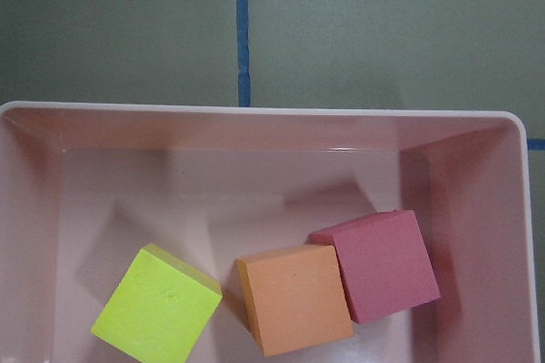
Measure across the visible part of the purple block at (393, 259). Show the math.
Real span ~ 6.1 cm
Edge pixels: (343, 276), (425, 250)
Apparent span = sqrt((425 - 343)**2 + (276 - 250)**2) = 86 px
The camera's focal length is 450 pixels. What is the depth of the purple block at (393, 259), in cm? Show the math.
Depth = focal length * real span / apparent span = 450 * 6.1 / 86 = 31.9 cm
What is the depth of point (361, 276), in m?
0.307
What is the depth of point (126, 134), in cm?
32.1
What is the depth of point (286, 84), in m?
0.381
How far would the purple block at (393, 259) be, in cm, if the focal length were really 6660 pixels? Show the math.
Depth = focal length * real span / apparent span = 6660 * 6.1 / 86 = 472.4 cm
